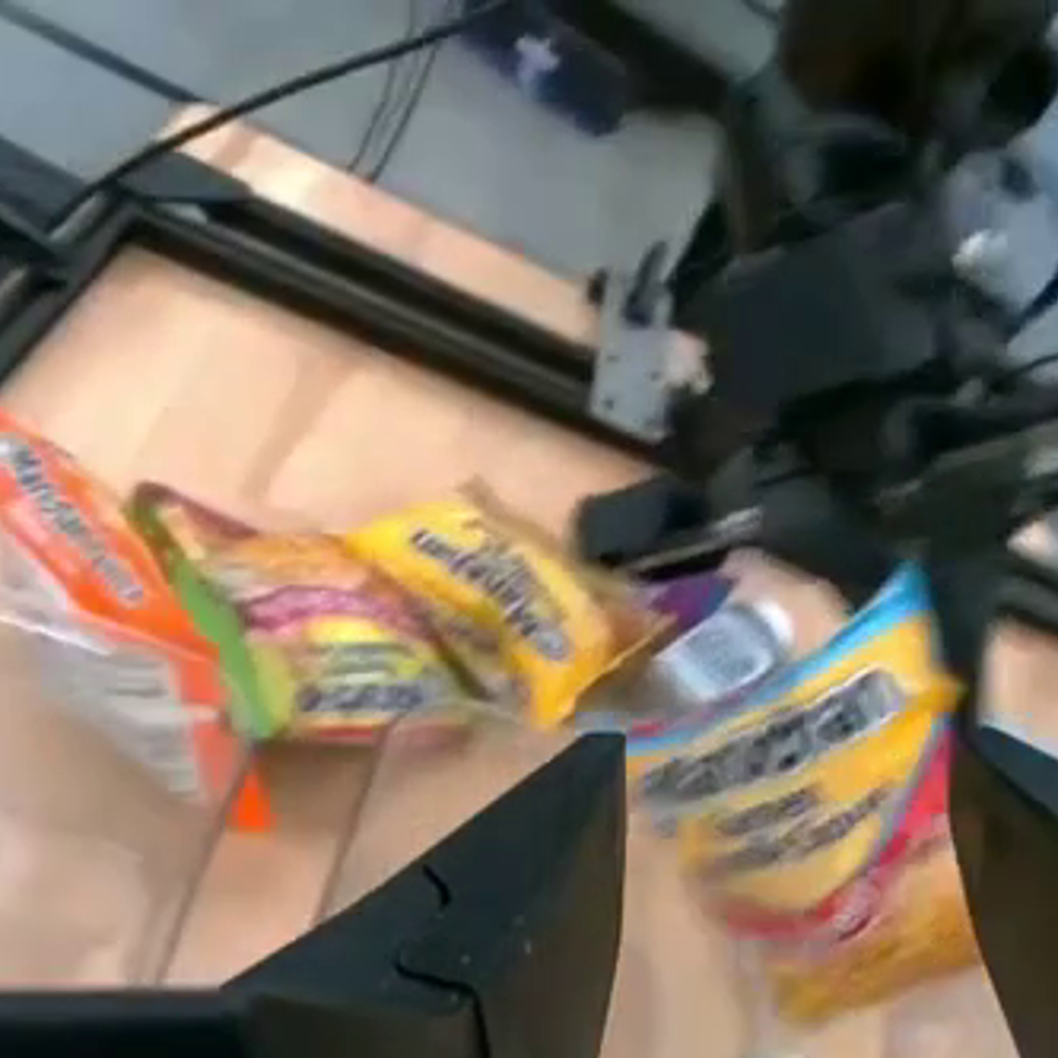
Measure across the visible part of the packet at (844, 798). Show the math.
Real size ≈ 9.0 cm
Endpoints: (773, 676), (947, 971)
Size in the image = √((947 − 773)² + (971 − 676)²) = 342 px
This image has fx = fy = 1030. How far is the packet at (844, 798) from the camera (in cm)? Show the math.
Depth = focal length × real size / size in the image = 1030 × 9.0 / 342 = 27.1 cm
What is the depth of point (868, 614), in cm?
26.3
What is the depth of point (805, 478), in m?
0.276
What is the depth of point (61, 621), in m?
0.321
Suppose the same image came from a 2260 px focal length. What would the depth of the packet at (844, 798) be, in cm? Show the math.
Depth = focal length × real size / size in the image = 2260 × 9.0 / 342 = 59.5 cm
